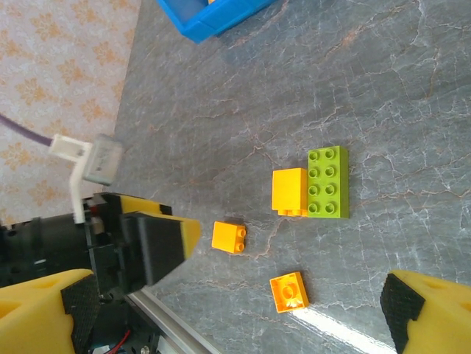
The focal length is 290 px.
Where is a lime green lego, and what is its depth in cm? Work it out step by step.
Position in the image: (327, 165)
Edge pixels: (328, 147), (328, 217)
Span in the image = 217 - 147 = 70 px
Real span ≈ 6.2 cm
Distance = focal length × real span / span in the image = 290 × 6.2 / 70 = 25.7 cm
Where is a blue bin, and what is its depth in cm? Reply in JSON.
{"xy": [199, 20], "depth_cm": 38.1}
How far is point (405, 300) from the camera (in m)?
0.08
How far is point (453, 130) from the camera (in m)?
0.21
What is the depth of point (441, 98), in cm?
22.2
